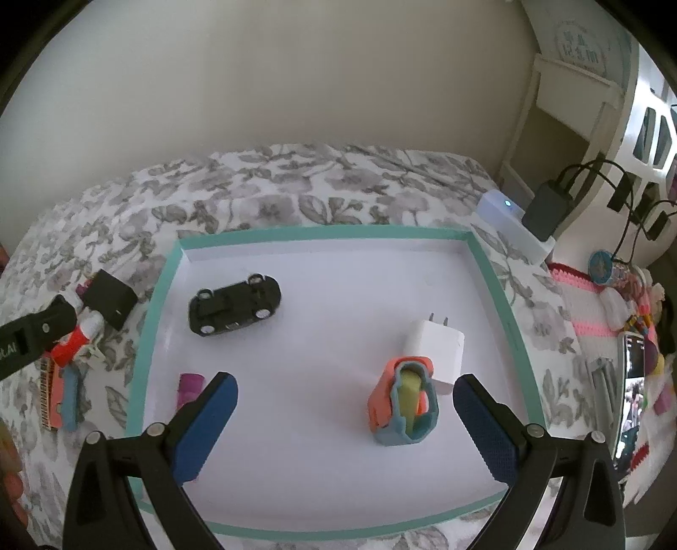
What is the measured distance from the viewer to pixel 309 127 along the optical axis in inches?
15.48

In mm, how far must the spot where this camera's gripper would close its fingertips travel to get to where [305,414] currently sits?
58

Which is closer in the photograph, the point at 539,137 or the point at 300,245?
the point at 300,245

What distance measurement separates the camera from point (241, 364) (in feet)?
0.581

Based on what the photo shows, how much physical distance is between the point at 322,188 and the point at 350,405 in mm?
253

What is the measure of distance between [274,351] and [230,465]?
9.1 centimetres

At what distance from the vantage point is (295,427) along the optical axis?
0.155 m

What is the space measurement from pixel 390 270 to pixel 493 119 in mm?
431

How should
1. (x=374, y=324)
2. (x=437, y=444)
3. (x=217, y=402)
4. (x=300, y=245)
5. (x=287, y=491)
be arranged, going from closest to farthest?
(x=217, y=402)
(x=287, y=491)
(x=437, y=444)
(x=374, y=324)
(x=300, y=245)

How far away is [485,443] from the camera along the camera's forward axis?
0.073 metres

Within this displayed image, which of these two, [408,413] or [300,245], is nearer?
[408,413]

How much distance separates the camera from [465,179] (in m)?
0.351

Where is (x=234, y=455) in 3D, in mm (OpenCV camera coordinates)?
(-73, 105, 141)

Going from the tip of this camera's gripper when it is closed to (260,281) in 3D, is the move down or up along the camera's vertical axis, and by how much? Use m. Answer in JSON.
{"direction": "up", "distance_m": 0.050}

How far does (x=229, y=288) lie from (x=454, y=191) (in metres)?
0.317

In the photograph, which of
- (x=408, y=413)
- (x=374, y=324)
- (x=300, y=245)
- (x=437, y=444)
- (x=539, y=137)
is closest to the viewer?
(x=408, y=413)

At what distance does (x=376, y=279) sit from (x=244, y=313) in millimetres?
114

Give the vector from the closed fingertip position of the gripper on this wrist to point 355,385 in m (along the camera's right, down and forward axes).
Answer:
(0.007, 0.024, 0.045)

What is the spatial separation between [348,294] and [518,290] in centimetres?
18.2

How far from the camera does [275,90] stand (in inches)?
12.97

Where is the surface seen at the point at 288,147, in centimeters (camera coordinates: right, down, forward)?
(-9.1, -25.2, 37.6)

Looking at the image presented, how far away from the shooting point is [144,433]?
5.5 centimetres

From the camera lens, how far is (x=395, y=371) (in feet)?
0.367

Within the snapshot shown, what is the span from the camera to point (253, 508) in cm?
12.1

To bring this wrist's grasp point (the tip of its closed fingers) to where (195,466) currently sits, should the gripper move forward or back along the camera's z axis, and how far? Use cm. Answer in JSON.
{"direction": "back", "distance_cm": 6.8}

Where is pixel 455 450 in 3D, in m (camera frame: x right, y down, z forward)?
(0.079, 0.106, 0.148)

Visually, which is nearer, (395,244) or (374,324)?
(374,324)
